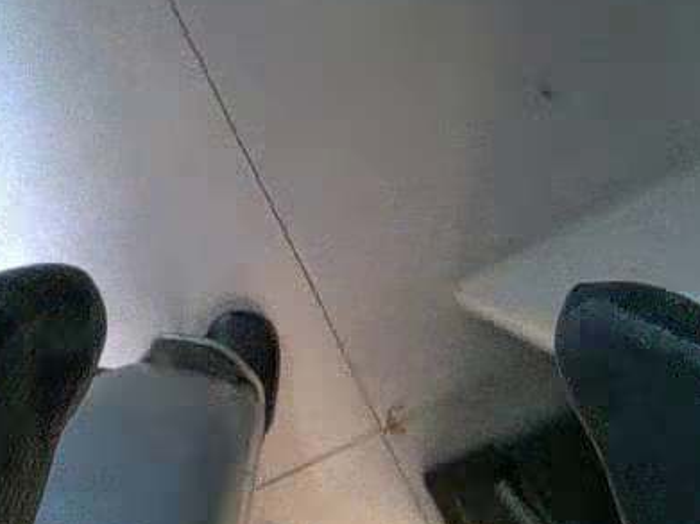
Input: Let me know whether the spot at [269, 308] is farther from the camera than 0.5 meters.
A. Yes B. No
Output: A.
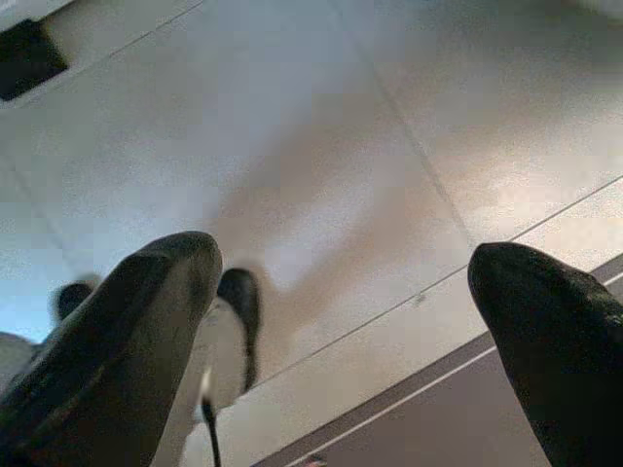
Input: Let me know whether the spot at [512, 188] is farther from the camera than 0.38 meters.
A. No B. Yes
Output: B.
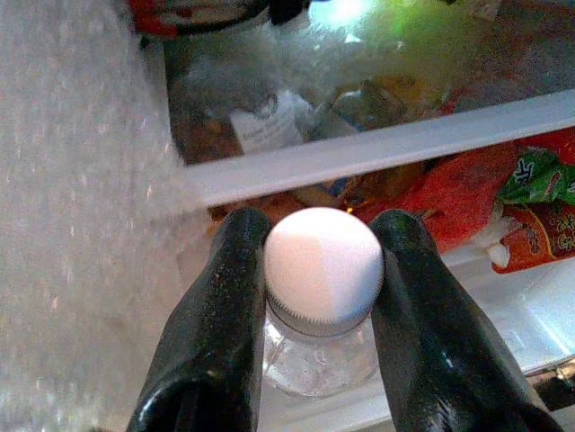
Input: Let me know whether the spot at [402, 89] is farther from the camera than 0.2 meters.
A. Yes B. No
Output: A.
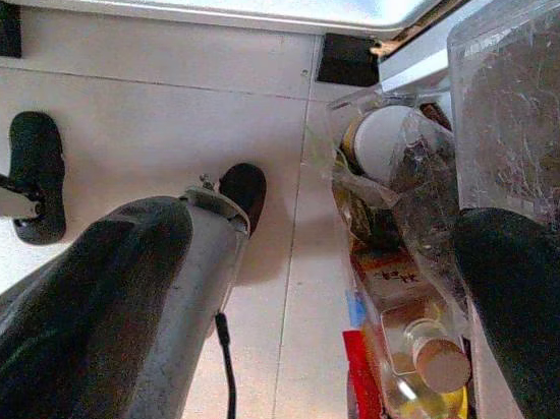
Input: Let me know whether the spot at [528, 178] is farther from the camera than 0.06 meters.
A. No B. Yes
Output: B.
